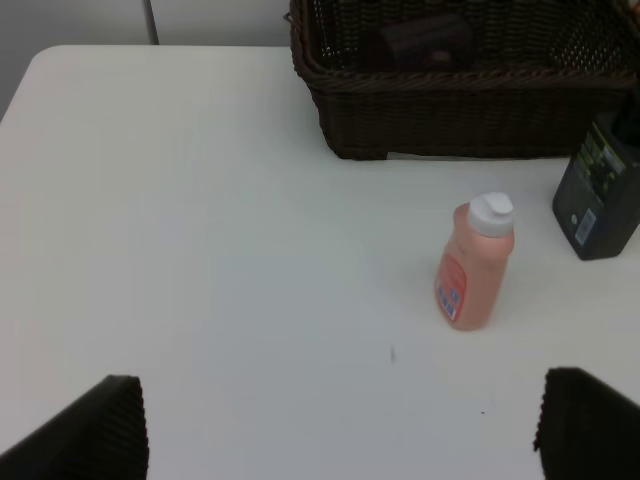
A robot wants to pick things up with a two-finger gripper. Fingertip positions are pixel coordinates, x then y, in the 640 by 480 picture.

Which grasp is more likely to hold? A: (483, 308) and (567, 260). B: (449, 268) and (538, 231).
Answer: B

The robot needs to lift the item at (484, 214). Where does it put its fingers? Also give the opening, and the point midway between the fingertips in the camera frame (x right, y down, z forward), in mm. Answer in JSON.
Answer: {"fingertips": [[447, 227], [522, 236]], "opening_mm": 47, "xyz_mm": [106, -3, 390]}

